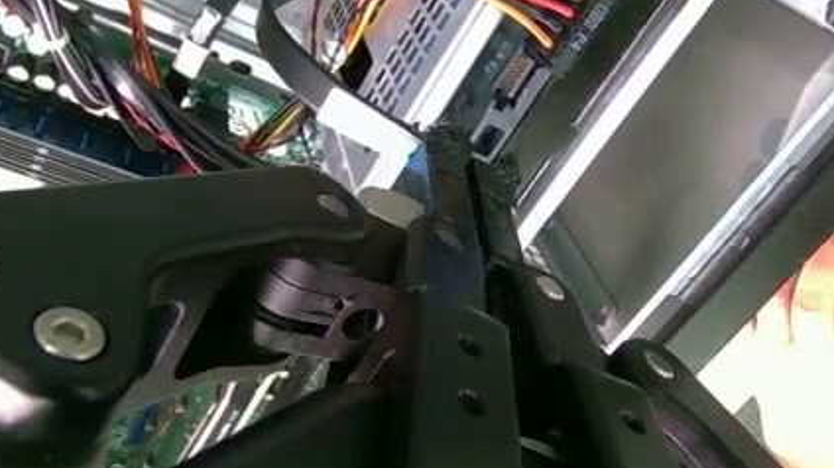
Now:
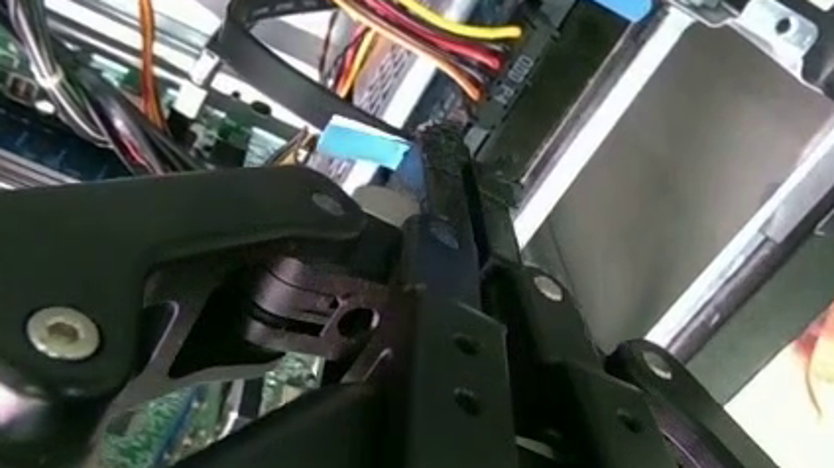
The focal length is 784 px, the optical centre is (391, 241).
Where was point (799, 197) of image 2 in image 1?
[821, 131]
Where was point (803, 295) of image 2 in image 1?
[818, 221]
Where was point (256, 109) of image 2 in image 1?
[235, 69]
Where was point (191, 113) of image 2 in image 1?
[192, 74]
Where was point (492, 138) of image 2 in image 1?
[551, 85]
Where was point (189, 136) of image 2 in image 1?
[174, 99]
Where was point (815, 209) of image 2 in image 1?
out of view
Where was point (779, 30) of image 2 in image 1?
out of view
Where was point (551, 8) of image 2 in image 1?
out of view
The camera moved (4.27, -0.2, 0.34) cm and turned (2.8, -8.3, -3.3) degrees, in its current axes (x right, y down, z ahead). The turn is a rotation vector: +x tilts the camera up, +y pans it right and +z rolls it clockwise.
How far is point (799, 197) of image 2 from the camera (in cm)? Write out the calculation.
Same point in image 1: (821, 131)
Lens distortion: small
Without the rotation = (821, 131) rotated by (-2.8, 8.3, 3.3) degrees = (985, 192)
Shift in x = 985 - 799 = 186 px
Pixels from centre = 985 - 391 = 594 px
Depth = (focal length × move right - pixels from centre × move ahead) / shift = (784 × 4.27 - 594 × 0.34) / 186 = (3347.68 - 201.96) / 186 = 3145.72 / 186 = 16.9 cm
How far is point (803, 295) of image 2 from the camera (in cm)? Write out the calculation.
Same point in image 1: (818, 221)
Lens distortion: small
Without the rotation = (818, 221) rotated by (-2.8, 8.3, 3.3) degrees = (979, 290)
Shift in x = 979 - 803 = 176 px
Pixels from centre = 979 - 391 = 588 px
Depth = (focal length × move right - pixels from centre × move ahead) / shift = (784 × 4.27 - 588 × 0.34) / 176 = (3347.68 - 199.92) / 176 = 3147.76 / 176 = 17.9 cm
